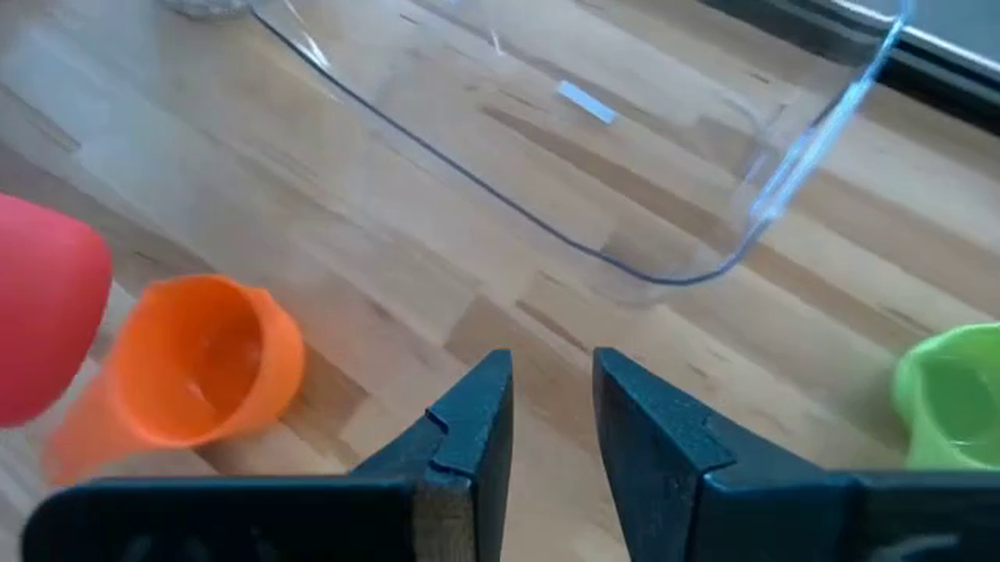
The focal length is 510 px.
the green cup lateral offset from jaws	21.1 centimeters right
measured depth of the green cup	25.4 centimeters
Wrist image vertical direction from the tool axis for the green cup	down
